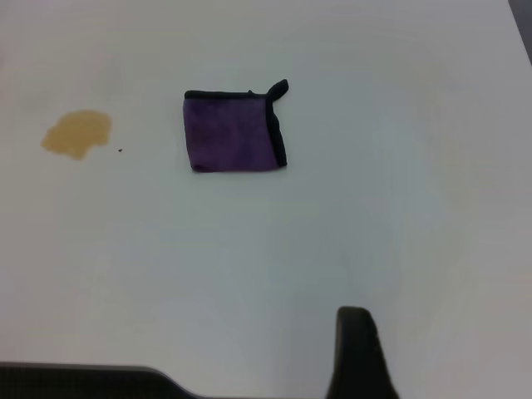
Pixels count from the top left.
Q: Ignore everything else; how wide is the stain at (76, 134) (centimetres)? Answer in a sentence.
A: The stain at (76, 134) has a width of 7.1 centimetres.
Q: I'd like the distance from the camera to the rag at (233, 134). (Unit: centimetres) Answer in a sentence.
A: Seen from the camera, the rag at (233, 134) lies at a depth of 59.5 centimetres.
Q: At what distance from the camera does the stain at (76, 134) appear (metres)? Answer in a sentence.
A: Measured from the camera, the stain at (76, 134) is 0.605 metres away.
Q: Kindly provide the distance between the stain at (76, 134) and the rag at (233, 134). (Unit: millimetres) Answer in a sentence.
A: The real-world distance between the stain at (76, 134) and the rag at (233, 134) is approximately 187 millimetres.
